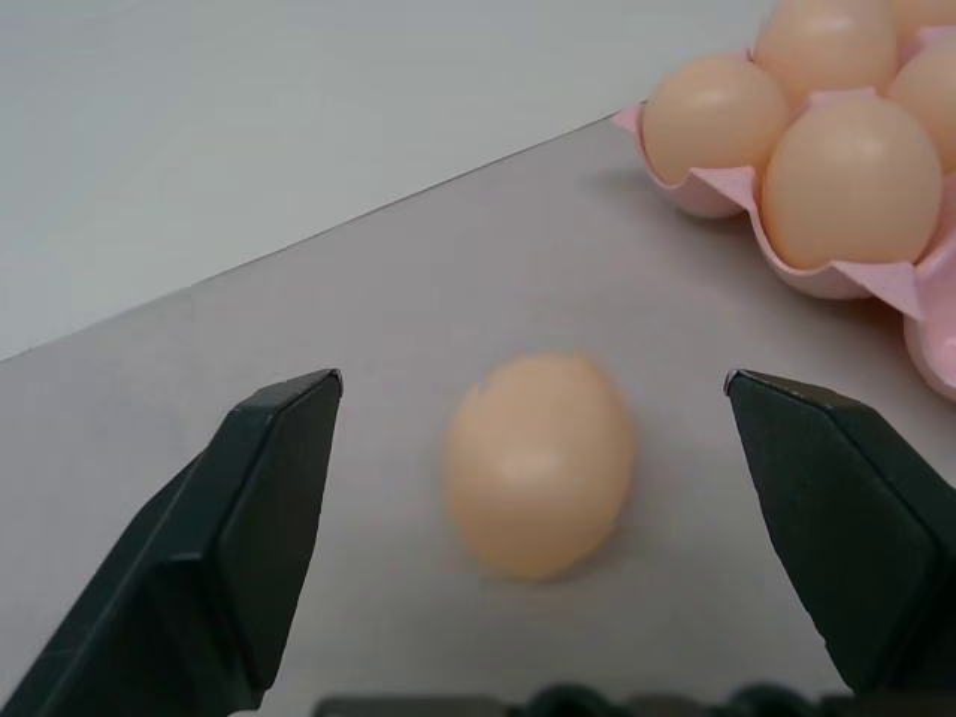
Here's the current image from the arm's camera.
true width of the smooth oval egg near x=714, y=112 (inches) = 1.5
